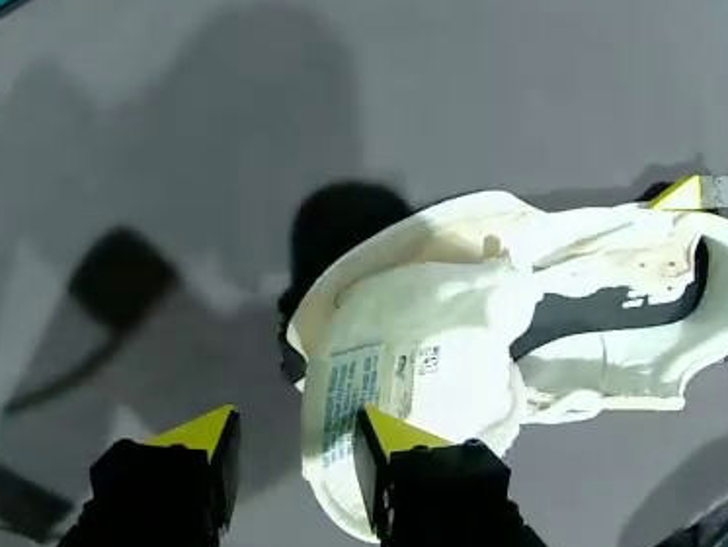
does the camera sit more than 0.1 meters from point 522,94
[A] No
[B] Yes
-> B
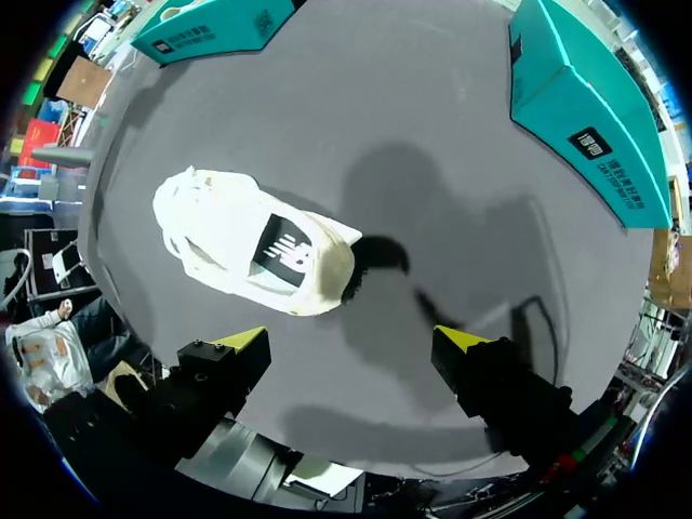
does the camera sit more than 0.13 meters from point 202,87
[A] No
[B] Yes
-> B
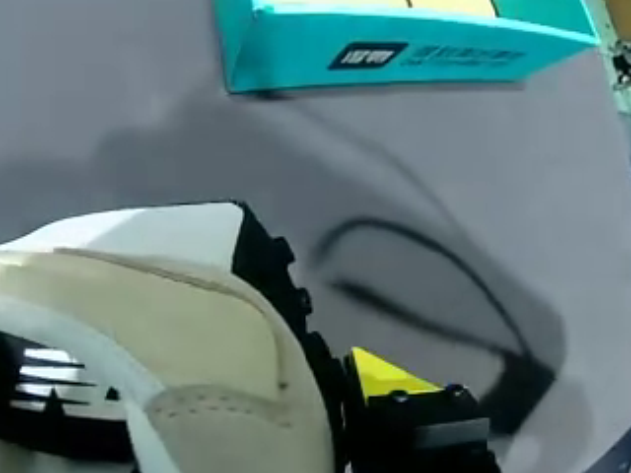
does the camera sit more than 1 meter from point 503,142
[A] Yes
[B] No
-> B
